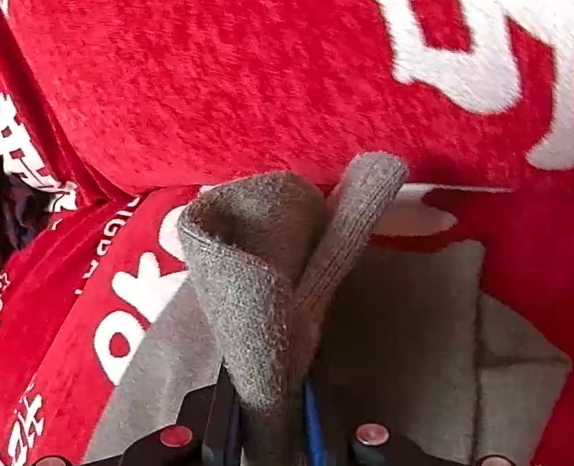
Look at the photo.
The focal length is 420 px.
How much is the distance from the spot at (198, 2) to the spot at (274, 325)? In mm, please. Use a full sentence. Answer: As the crow flies, the spot at (198, 2) to the spot at (274, 325) is 173 millimeters.
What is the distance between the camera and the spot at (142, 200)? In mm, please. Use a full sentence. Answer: Along the camera's viewing axis, the spot at (142, 200) is 593 millimeters out.
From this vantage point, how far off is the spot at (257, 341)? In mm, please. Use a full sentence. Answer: The distance from the camera to the spot at (257, 341) is 93 millimeters.
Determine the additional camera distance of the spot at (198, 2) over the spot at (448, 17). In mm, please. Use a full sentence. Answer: The depth of the spot at (198, 2) exceeds that of the spot at (448, 17) by 59 millimeters.
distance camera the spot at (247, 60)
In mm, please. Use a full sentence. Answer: The spot at (247, 60) lies at roughly 200 millimeters from the camera.
